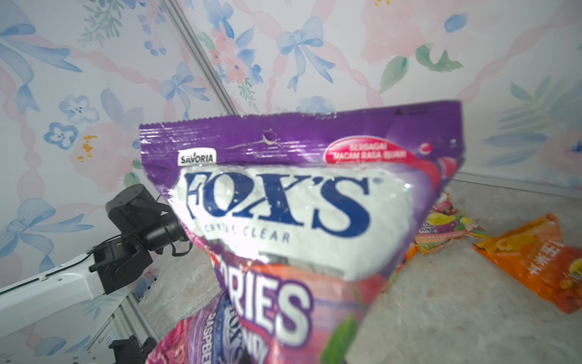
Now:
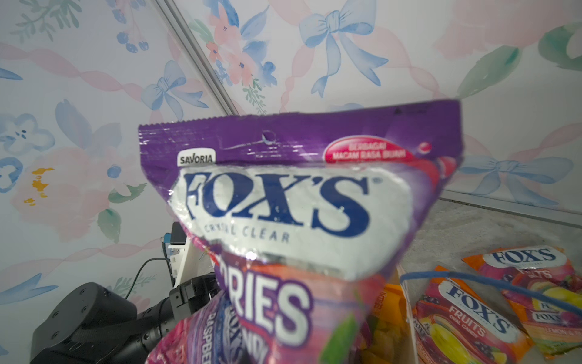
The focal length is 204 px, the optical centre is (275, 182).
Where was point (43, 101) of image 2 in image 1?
[93, 87]
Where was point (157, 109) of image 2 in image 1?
[170, 99]
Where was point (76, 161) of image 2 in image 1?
[112, 133]
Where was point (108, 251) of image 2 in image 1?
hidden
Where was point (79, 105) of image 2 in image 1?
[116, 92]
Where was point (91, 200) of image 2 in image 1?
[121, 163]
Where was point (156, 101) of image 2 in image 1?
[170, 93]
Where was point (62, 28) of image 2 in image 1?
[109, 37]
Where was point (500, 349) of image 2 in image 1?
hidden
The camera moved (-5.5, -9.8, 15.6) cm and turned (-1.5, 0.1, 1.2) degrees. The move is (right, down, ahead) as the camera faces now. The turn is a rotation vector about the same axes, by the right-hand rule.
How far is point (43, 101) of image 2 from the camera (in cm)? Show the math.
In image 1: (93, 87)
Lens distortion: small, but non-square pixels can throw off triangulation
Depth ≈ 38.7 cm
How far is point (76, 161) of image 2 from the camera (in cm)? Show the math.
In image 1: (112, 133)
Lens distortion: small
With the camera's turn undone = (112, 133) rotated by (1.5, -0.1, -1.2) degrees = (109, 131)
Shift in x = 109 - 76 = 33 px
Pixels from centre = 109 - 275 = -166 px
Depth = (focal length * move right - pixels from centre * move ahead) / shift = (204 * (-5.5) - (-166) * 15.6) / 33 = (-1122 - (-2589.6)) / 33 = 1467.6 / 33 = 44.5 cm
